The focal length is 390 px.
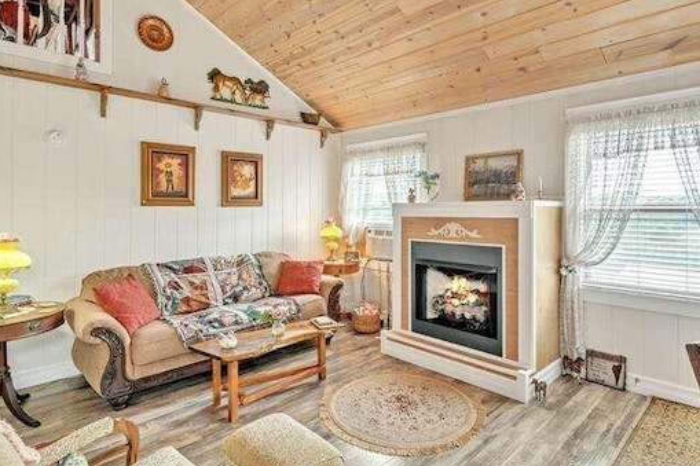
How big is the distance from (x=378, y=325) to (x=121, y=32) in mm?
4071

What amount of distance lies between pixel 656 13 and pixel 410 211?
7.80 ft

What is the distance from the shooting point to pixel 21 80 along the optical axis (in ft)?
10.9

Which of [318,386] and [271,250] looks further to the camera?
[271,250]

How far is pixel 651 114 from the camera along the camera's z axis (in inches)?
110

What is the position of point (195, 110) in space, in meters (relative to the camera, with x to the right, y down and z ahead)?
(-1.63, -1.31, 4.19)

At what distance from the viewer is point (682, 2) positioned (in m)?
2.26

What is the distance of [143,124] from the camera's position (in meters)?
3.92

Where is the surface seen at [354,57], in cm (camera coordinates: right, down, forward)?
(5, -178, 387)

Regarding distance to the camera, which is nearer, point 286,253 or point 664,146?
point 664,146

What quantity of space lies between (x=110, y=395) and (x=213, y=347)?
2.60 ft

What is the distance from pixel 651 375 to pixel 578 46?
8.53 ft

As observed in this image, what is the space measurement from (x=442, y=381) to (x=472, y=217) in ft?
4.63

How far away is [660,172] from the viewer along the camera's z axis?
2.84 metres

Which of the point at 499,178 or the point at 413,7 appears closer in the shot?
the point at 413,7

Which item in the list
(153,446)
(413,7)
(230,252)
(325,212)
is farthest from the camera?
(325,212)

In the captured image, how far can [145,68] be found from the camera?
156 inches

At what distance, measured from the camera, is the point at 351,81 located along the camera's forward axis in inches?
169

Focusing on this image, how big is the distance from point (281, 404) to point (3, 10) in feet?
13.1

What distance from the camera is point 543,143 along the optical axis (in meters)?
3.47

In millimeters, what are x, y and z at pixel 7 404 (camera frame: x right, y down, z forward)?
(-2330, 1167, 2853)

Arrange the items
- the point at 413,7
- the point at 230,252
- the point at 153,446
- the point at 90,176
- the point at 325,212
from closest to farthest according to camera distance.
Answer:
the point at 153,446 < the point at 413,7 < the point at 90,176 < the point at 230,252 < the point at 325,212

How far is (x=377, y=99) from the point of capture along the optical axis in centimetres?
443
